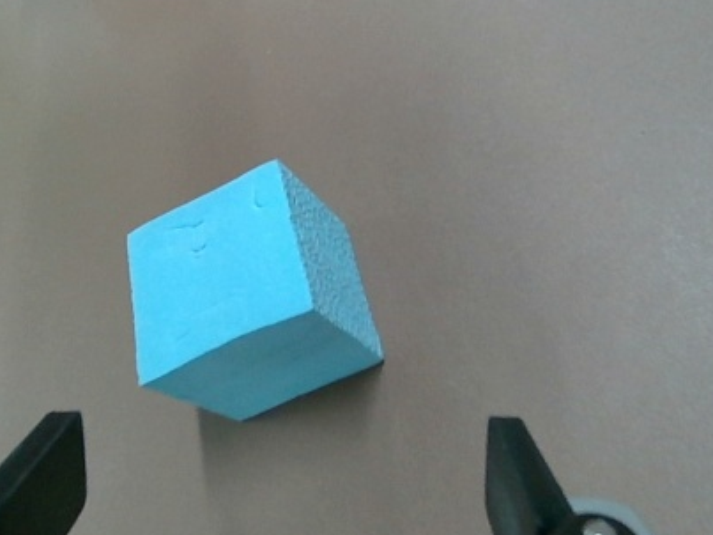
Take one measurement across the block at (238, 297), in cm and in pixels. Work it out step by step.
True span ≈ 8.0 cm
Opposite edges: (198, 199), (283, 403)
Apparent span = √((283 − 198)² + (403 − 199)²) = 221 px
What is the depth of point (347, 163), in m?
0.292
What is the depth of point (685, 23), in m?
0.257
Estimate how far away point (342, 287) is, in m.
0.234
